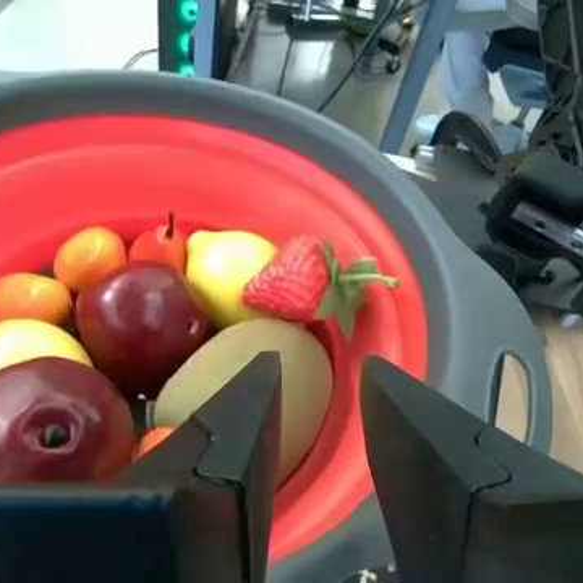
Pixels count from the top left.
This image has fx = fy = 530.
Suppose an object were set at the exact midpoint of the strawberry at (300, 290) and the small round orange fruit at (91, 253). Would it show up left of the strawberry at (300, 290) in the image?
Yes.
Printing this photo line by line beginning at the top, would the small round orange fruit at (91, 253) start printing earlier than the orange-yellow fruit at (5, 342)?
Yes.
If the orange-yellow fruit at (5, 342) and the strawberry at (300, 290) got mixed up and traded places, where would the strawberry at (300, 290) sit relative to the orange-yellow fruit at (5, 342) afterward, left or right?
Left.
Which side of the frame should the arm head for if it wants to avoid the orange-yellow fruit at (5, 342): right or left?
Right.
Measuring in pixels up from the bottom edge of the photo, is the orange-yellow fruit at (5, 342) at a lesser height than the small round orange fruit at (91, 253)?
Yes.
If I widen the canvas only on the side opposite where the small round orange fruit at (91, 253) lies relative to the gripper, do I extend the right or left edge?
Right.
